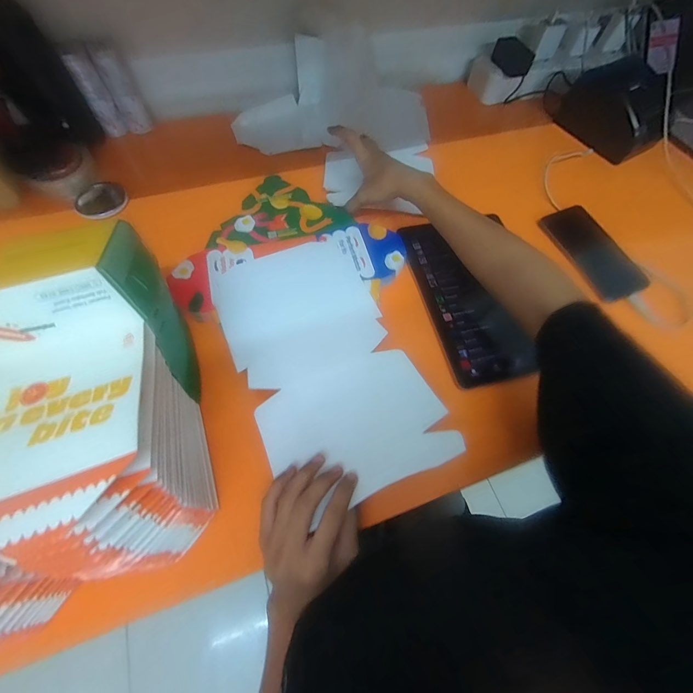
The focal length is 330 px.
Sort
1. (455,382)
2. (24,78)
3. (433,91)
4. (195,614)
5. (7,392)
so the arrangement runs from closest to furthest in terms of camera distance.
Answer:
(7,392) → (455,382) → (24,78) → (433,91) → (195,614)

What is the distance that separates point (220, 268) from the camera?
424 millimetres

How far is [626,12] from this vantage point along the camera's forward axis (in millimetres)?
576

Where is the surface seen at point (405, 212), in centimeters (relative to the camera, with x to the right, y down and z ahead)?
(8.8, -19.9, 48.8)

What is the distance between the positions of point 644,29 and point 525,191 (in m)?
0.365

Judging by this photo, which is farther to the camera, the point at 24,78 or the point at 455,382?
the point at 24,78

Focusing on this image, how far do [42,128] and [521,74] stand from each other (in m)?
0.778

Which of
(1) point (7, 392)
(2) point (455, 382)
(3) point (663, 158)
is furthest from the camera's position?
(3) point (663, 158)

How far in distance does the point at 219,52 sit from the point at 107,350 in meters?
0.532

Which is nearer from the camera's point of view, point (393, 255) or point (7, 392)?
point (7, 392)

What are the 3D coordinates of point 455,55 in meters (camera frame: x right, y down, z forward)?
(0.210, -0.563, 0.635)

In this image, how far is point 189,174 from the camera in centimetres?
61.8

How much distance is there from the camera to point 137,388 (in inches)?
8.55

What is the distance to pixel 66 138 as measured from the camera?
1.620 ft

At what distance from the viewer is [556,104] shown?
609 millimetres

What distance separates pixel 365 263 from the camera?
1.437 ft

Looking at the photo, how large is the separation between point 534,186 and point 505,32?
32.7cm

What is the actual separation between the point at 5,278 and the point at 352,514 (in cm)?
54.5

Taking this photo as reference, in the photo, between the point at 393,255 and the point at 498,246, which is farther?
the point at 393,255

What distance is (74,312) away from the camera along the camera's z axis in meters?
0.234

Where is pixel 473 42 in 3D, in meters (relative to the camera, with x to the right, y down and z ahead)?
(0.242, -0.578, 0.624)

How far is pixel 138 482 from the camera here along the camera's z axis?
0.205 m
